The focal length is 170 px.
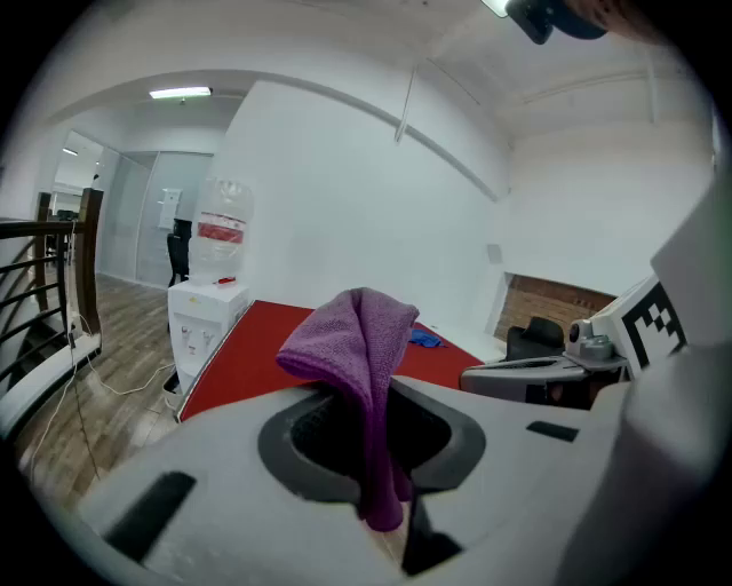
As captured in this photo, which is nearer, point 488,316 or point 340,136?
point 340,136

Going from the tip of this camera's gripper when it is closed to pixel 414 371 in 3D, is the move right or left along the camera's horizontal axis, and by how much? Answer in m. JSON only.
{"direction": "right", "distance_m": 0.184}

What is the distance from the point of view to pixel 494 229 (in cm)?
155.5

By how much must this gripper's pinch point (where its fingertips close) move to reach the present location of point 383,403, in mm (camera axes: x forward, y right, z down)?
(-25, 2, 7)

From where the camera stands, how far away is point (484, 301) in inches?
64.61

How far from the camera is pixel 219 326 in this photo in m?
0.58

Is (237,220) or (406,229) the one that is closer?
(237,220)

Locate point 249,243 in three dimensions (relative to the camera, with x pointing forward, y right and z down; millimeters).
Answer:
(838, -645, -272)

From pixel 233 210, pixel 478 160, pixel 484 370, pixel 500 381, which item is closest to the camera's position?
pixel 500 381

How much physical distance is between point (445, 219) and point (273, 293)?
1379 millimetres

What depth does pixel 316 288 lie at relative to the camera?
3.400 ft

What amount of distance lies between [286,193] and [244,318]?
702mm

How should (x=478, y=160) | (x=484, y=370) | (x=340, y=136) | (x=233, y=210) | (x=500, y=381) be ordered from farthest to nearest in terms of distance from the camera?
1. (x=478, y=160)
2. (x=340, y=136)
3. (x=233, y=210)
4. (x=484, y=370)
5. (x=500, y=381)

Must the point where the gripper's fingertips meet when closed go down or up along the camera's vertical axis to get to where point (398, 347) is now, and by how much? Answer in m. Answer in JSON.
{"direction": "up", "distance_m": 0.020}

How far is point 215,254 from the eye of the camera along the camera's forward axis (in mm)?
564

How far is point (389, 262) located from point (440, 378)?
79.9 cm

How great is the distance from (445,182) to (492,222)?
30.35 inches

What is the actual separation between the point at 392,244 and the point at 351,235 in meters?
0.30

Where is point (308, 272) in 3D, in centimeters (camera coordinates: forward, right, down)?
(99.8, -34.4, -11.5)

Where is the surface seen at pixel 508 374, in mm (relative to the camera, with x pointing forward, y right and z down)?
(109, 116, 67)

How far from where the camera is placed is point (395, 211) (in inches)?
43.72

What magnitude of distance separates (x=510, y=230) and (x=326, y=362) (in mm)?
2187

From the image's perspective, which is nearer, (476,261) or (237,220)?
(237,220)

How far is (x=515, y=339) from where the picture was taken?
1017 millimetres

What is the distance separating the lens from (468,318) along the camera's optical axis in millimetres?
1664

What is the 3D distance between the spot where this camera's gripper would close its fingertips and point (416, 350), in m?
0.80

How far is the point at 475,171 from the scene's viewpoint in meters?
1.25
